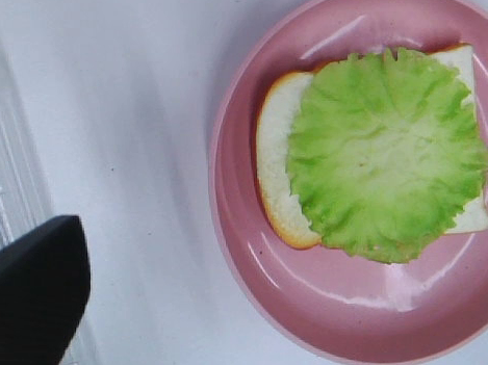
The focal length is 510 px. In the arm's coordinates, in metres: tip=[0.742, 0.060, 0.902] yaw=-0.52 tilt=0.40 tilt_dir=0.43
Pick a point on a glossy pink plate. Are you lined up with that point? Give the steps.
Glossy pink plate: pixel (380, 337)
Where the gripper would land: (220, 163)
Error right in the picture: about 0.093 m
Error up in the picture: about -0.101 m
Picture right, in the arm's axes = (cos(yaw), sin(yaw)) = (cos(-0.52), sin(-0.52)) = (0.868, -0.497)
Picture up, in the arm's axes = (-sin(yaw), cos(yaw)) = (0.497, 0.868)
Move = error right * picture right + error up * picture up = 0.093 * (0.868, -0.497) + (-0.101) * (0.497, 0.868) = (0.031, -0.134) m
Goal = tip + move = (0.742, 0.060) + (0.031, -0.134) = (0.773, -0.074) m
Length of the move = sqrt(0.031^2 + (-0.134)^2) = 0.138 m
Lined up (within 0.02 m)? 0.138 >= 0.02, so no
